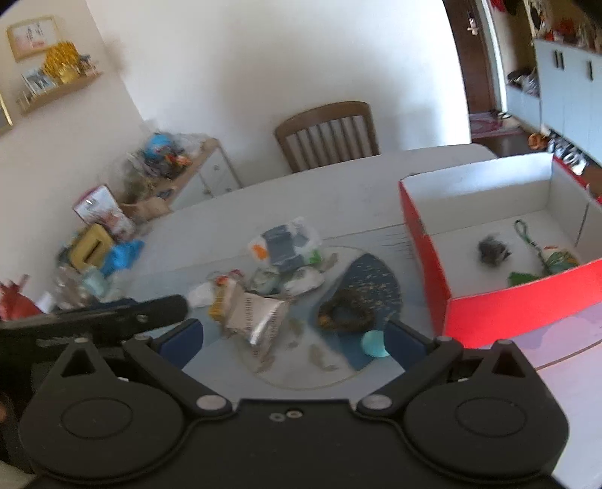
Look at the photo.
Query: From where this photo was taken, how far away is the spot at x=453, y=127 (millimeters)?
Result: 1149
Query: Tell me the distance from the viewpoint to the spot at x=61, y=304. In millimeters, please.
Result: 590
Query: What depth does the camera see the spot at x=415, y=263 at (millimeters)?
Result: 380
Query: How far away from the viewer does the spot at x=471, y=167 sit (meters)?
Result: 0.323
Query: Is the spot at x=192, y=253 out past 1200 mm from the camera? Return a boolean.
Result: false
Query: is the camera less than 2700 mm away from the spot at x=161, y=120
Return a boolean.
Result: true
